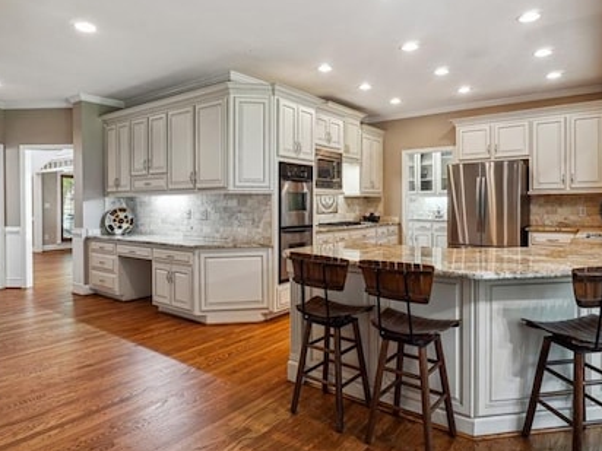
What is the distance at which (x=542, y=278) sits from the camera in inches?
85.4

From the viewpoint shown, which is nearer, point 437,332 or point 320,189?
point 437,332

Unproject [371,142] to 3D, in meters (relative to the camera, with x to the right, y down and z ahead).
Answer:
(1.15, -1.36, 6.51)

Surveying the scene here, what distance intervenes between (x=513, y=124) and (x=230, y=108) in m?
3.62

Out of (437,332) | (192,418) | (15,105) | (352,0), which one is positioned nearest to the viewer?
(437,332)

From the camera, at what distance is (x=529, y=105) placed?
5429mm

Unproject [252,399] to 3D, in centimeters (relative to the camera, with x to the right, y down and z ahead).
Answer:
(-32, 114, 268)

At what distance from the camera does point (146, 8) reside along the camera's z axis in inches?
122

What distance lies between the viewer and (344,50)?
393cm

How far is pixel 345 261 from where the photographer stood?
2238mm

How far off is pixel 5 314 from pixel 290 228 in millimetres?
3508

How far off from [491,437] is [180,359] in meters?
2.38

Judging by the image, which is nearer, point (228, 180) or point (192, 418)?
point (192, 418)

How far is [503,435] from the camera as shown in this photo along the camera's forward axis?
219 cm

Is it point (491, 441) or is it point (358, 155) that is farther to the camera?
point (358, 155)

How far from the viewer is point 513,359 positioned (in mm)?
2207

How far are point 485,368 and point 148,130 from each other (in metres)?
4.68

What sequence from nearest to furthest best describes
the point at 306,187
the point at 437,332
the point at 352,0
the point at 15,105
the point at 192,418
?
the point at 437,332 → the point at 192,418 → the point at 352,0 → the point at 306,187 → the point at 15,105

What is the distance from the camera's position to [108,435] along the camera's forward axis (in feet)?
7.54

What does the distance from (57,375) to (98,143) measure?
366 cm

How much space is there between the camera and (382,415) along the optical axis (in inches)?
96.1

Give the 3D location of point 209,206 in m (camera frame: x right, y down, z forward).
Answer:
(-1.19, -0.25, 5.28)

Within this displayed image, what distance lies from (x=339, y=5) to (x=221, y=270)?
280cm
